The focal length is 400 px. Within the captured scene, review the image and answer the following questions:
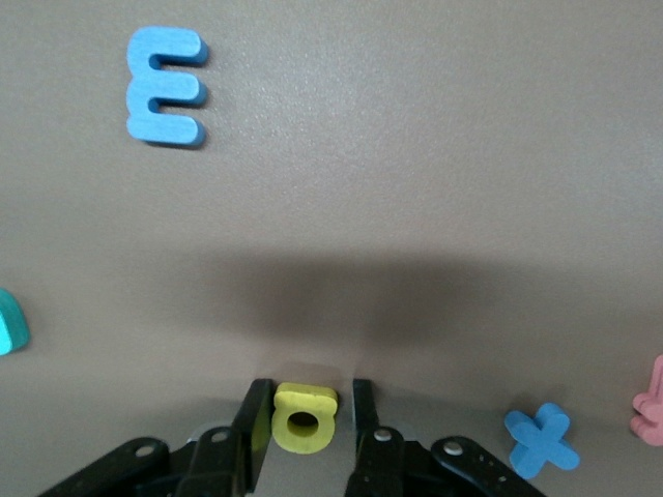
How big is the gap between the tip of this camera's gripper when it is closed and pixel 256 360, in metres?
0.031

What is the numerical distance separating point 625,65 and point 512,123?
1.68 inches

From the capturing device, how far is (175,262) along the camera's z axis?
14.8cm

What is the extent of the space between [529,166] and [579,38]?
0.045 m

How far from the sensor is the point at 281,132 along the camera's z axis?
0.463ft

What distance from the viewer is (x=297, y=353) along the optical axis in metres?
0.153

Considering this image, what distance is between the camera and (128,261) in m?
0.148

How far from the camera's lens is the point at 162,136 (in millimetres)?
137

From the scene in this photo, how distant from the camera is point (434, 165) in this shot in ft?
0.467

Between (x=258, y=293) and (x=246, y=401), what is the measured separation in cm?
3.9

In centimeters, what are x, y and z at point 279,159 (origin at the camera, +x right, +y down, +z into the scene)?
(-2.0, -3.3, 14.3)

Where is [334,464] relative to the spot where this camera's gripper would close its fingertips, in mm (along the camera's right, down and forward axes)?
(10, 22, -5)

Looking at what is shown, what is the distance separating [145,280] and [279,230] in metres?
0.054

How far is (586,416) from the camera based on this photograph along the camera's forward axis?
0.515 feet

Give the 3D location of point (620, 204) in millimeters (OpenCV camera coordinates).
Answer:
(104, -18, 144)

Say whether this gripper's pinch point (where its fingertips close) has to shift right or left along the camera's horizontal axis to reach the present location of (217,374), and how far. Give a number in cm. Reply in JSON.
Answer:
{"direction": "left", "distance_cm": 3.5}

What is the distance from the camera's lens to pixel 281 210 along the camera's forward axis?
145 mm

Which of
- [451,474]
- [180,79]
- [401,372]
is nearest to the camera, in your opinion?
[451,474]

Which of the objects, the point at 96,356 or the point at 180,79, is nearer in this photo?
the point at 180,79

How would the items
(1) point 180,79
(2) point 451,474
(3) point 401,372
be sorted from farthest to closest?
(3) point 401,372, (1) point 180,79, (2) point 451,474

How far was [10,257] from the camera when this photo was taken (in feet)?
0.487

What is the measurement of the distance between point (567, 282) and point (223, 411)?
0.461 feet

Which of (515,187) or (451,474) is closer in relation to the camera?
(451,474)

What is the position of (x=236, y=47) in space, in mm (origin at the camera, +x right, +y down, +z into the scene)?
(-34, -71, 137)

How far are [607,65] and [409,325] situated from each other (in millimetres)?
114

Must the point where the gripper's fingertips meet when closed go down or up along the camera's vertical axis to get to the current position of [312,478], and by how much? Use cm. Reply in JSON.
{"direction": "down", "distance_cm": 2.9}
